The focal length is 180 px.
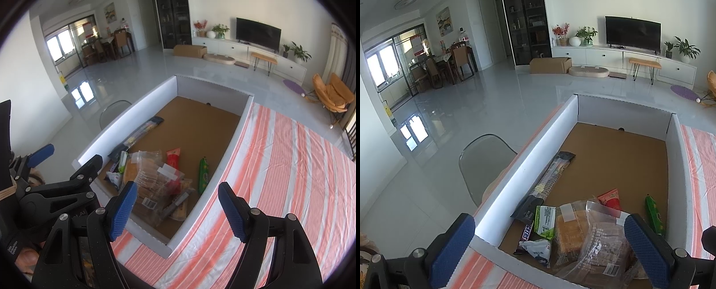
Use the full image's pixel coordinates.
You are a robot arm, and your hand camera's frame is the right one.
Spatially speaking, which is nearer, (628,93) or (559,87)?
(628,93)

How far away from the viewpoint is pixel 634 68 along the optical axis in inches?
87.14

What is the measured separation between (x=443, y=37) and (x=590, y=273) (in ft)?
17.128

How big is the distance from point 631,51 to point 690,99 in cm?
109.5

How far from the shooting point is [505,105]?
2.048m

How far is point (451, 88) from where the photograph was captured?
3208 mm

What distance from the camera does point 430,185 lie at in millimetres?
1226

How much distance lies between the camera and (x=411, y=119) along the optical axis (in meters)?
2.440

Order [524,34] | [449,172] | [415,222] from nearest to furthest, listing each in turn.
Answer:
1. [415,222]
2. [449,172]
3. [524,34]

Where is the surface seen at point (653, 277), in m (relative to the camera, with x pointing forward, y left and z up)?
(0.052, -0.055, -0.062)

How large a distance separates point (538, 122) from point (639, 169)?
1331 millimetres

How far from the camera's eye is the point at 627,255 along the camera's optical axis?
0.613ft

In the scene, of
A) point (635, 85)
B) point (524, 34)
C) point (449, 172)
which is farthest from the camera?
point (524, 34)

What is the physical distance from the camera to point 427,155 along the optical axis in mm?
1549

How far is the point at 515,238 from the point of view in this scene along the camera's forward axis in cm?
28.3

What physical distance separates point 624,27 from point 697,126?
1828mm

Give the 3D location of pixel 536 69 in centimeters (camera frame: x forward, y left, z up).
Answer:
(275.0, 4.1, 125.6)

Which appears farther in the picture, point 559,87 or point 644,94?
point 559,87

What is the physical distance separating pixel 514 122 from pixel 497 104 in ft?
1.799

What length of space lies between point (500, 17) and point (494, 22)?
22.5cm

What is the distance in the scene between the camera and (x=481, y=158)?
2.297 ft

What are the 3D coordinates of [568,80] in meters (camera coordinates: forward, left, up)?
(2.373, -0.426, 0.921)

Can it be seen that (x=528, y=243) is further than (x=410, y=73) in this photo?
No
